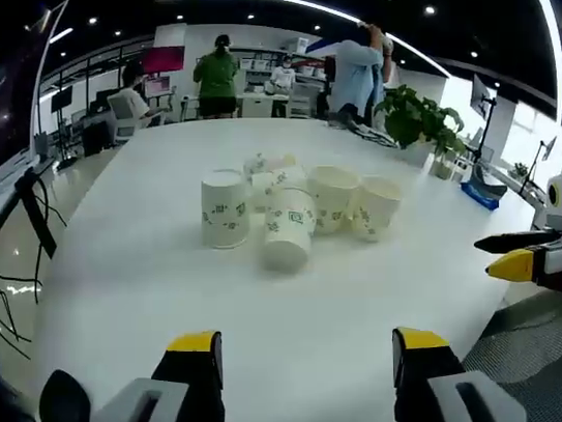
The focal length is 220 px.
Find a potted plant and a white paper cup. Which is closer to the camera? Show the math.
Potted plant: at (414, 119), depth ≈ 64.8 cm
White paper cup: at (290, 218), depth ≈ 24.4 cm
Comparison: 24.4 < 64.8
Closer to the camera: white paper cup
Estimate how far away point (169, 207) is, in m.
0.320
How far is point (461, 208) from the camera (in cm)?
53.0
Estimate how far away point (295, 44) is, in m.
3.672
